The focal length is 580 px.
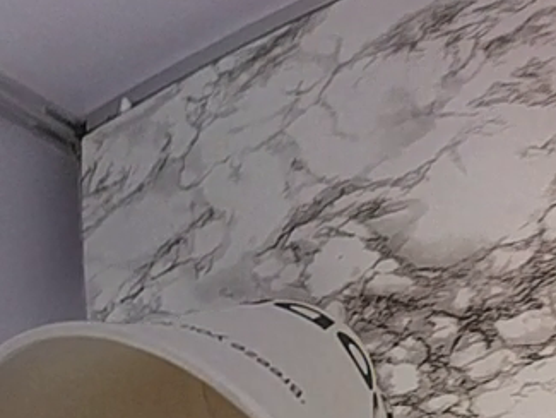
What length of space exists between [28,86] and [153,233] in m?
0.242

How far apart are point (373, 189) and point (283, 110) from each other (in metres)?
0.119

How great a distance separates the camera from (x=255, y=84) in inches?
20.68

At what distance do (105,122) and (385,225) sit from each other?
37.2 cm

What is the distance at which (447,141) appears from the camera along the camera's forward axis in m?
0.415

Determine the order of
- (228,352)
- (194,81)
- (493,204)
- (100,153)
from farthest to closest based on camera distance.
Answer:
(100,153) > (194,81) > (493,204) > (228,352)

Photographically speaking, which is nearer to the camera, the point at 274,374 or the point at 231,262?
the point at 274,374

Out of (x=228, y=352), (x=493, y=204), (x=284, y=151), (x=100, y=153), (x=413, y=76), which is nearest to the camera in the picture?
(x=228, y=352)

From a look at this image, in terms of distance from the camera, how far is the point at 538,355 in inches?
13.24

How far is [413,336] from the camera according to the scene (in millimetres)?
382

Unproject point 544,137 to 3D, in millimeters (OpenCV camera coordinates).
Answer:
(189, -52, 378)

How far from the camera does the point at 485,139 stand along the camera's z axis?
0.401 meters

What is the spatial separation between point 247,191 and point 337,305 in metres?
0.133

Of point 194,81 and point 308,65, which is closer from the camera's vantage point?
point 308,65

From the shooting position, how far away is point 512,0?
42.5cm

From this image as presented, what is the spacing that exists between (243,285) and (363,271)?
10.3 centimetres

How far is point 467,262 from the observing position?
14.92 inches

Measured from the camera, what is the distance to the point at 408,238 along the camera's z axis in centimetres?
40.7

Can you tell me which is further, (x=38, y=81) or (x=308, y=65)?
(x=38, y=81)

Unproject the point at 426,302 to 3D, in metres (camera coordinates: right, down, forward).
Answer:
(0.102, 0.064, 0.385)

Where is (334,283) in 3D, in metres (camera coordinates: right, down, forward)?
(0.042, 0.055, 0.425)

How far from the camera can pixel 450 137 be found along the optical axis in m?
0.415

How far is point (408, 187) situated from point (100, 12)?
1.132 feet
